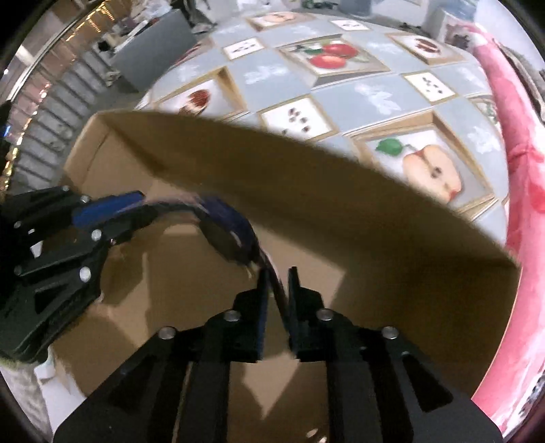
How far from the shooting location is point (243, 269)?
173mm

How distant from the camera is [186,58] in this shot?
29.2cm

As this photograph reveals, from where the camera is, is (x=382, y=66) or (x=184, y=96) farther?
(x=184, y=96)

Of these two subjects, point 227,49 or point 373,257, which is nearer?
point 373,257

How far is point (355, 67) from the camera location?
0.220 m

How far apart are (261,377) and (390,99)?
1.114ft

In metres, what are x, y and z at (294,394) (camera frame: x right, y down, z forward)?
(0.015, 0.161, 0.150)

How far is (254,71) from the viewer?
0.246 m

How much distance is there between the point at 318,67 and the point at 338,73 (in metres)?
0.029

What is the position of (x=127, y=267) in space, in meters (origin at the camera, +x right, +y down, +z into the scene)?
(-0.177, 0.051, 0.194)

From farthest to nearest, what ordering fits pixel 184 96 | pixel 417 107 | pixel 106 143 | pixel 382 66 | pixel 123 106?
pixel 123 106, pixel 184 96, pixel 382 66, pixel 417 107, pixel 106 143

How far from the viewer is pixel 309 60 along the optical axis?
235mm

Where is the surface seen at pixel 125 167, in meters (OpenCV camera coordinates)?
(-0.168, -0.063, 0.179)

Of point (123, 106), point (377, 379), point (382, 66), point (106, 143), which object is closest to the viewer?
point (377, 379)

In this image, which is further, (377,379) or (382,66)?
(382,66)

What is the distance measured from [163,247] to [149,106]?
270mm

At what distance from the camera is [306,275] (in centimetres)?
17.1

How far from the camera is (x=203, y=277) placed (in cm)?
17.6

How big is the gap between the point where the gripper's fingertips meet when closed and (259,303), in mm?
37

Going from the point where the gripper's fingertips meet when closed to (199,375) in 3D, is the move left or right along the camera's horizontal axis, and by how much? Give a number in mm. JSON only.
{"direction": "left", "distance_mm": 25}

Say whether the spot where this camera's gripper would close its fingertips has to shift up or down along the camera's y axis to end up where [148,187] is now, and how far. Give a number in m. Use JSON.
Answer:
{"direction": "up", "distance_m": 0.081}

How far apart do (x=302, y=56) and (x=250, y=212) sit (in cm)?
25.6

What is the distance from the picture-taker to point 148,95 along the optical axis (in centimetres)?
28.4

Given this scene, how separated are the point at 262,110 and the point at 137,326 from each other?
0.958 ft

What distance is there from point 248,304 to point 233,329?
0.063 feet

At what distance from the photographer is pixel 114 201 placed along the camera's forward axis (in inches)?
4.95

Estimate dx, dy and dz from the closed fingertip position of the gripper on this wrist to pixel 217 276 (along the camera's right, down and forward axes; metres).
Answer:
(-0.055, 0.009, 0.045)
